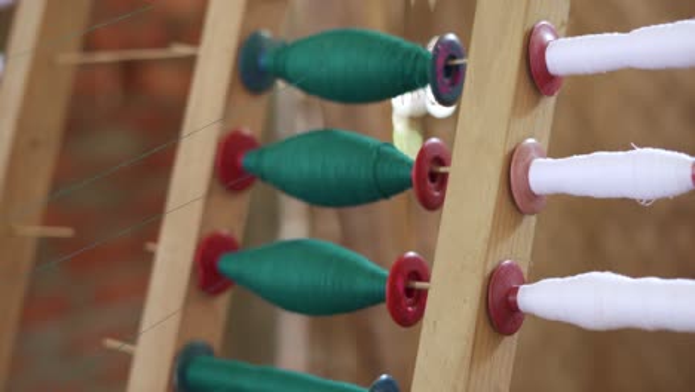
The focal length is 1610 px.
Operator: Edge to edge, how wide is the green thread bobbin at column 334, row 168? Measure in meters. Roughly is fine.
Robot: Something like 0.05 meters.
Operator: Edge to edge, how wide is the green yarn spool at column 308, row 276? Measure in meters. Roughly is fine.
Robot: It's about 0.05 meters across.
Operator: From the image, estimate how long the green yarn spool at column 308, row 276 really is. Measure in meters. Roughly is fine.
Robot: Estimated 0.11 meters.
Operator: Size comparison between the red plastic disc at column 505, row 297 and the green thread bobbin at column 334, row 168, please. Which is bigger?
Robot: The green thread bobbin is the larger one.
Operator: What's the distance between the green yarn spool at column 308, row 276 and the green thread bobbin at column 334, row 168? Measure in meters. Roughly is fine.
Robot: Somewhere around 0.07 meters.
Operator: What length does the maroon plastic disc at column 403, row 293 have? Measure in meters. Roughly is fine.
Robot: Estimated 0.04 meters.
